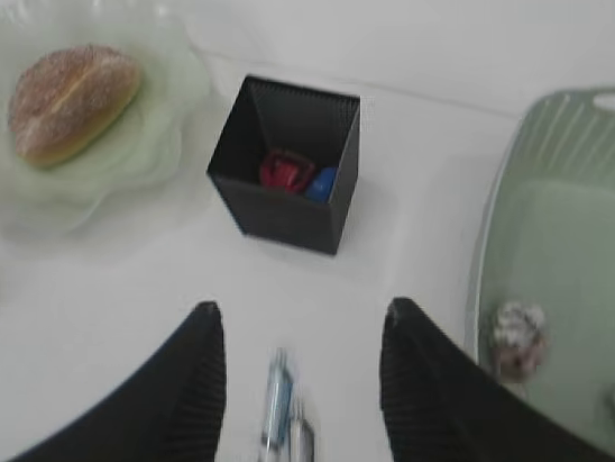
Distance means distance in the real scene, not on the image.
Query: How long would a straight line from the spot at x=385, y=231 to the spot at x=200, y=236 be?
Result: Approximately 13.7cm
Query: At what distance from the camera does the spot at x=562, y=128 appear?
Result: Approximately 35.5cm
Query: What's the 3D distance the spot at x=246, y=252 to the spot at x=595, y=269?
Result: Approximately 23.9cm
Query: What's the distance from my viewpoint to the spot at x=200, y=236?
Result: Approximately 41.0cm
Query: How far from the spot at x=562, y=128 is the spot at x=113, y=87?
Result: Approximately 31.9cm
Query: Where along the depth axis is the spot at x=113, y=87, counting from the camera?
Result: Approximately 41.2cm
